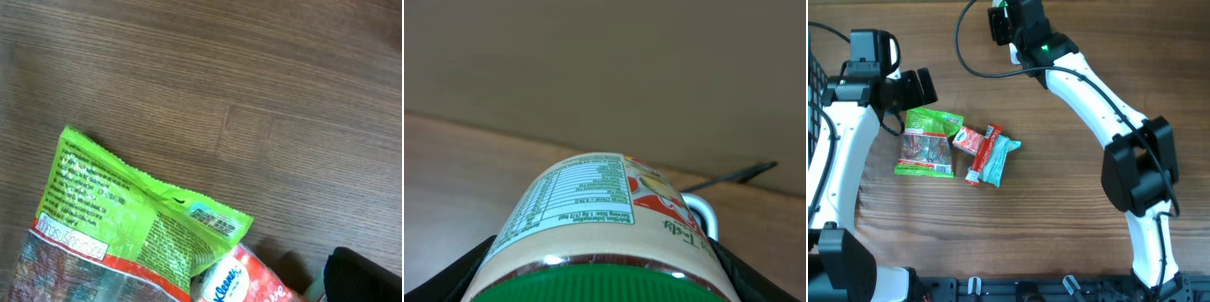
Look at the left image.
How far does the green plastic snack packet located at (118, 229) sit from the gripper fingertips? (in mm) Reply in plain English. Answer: Measured from the fingertips, the green plastic snack packet located at (118, 229) is 130 mm away.
